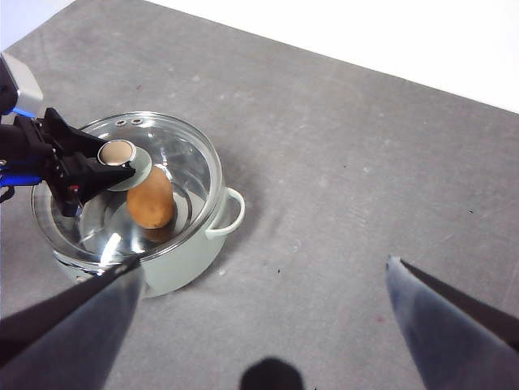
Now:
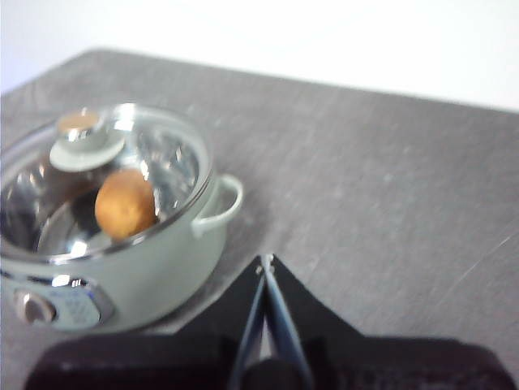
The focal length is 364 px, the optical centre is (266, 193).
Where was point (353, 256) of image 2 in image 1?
[329, 242]
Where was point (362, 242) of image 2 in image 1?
[336, 230]
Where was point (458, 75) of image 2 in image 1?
[447, 65]
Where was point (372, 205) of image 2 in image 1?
[350, 196]
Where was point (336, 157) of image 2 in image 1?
[325, 144]
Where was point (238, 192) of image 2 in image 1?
[241, 205]
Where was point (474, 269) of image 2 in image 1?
[419, 259]
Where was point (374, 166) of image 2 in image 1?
[357, 156]
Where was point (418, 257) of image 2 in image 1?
[378, 246]
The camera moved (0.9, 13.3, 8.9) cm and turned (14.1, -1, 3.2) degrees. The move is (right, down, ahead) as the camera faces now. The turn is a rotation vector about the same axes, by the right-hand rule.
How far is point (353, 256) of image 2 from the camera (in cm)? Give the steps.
Match in image 1: (329, 242)
Lens distortion: small
Corrected for the turn = (329, 242) rotated by (-14.1, 1, -3.2) degrees = (345, 334)
Disparity in y = 334 − 256 = 78 px
Pixels from centre = 334 − 193 = 141 px
Depth = (focal length × move down − pixels from centre × move ahead) ÷ disparity = (364 × 13.3 − 141 × 8.9) ÷ 78 = (4841.2 − 1254.9) ÷ 78 = 3586.3 ÷ 78 = 46.0 cm
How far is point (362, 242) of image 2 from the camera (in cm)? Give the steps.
Match in image 1: (336, 230)
Lens distortion: small
Corrected for the turn = (336, 230) rotated by (-14.1, 1, -3.2) degrees = (351, 321)
Disparity in y = 321 − 242 = 79 px
Pixels from centre = 321 − 193 = 128 px
Depth = (focal length × move down − pixels from centre × move ahead) ÷ disparity = (364 × 13.3 − 128 × 8.9) ÷ 79 = (4841.2 − 1139.2) ÷ 79 = 3702 ÷ 79 = 46.9 cm
